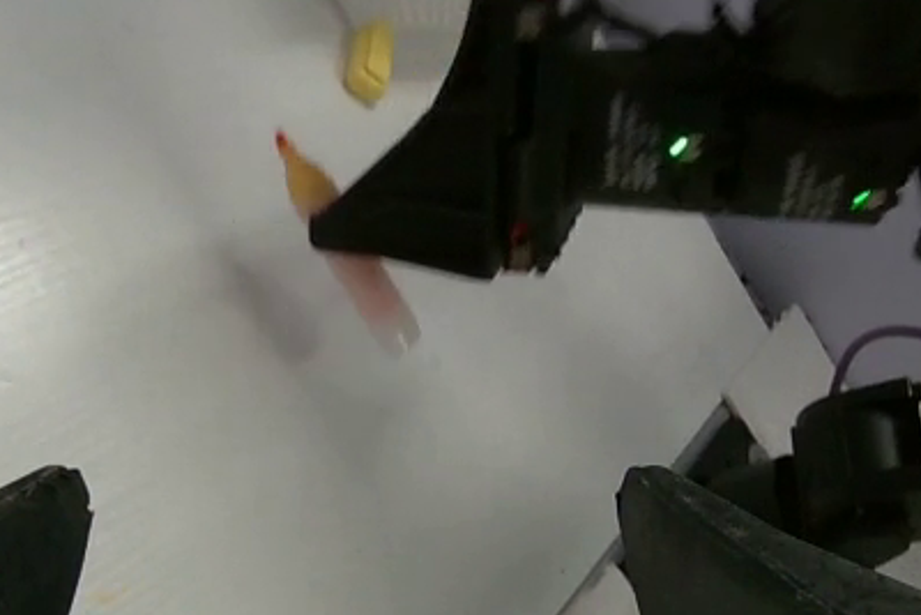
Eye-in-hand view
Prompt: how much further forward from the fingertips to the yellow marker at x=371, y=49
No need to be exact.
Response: 37 centimeters.

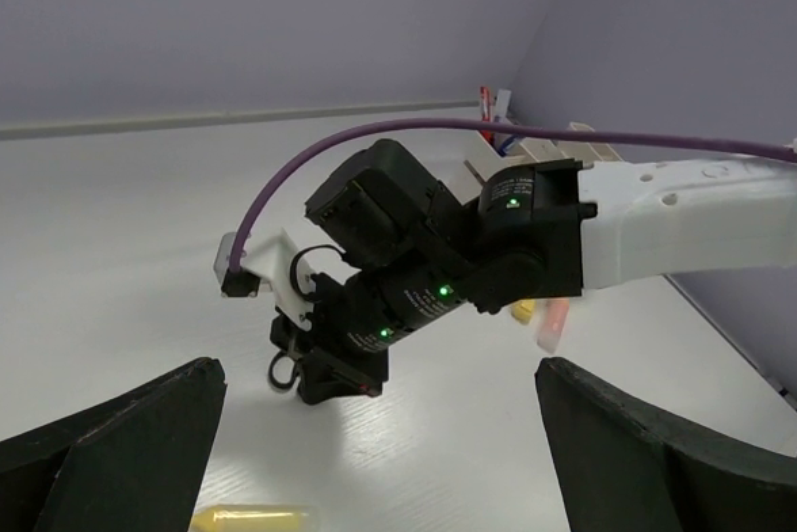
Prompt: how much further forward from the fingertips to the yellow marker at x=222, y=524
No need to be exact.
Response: 4 centimeters.

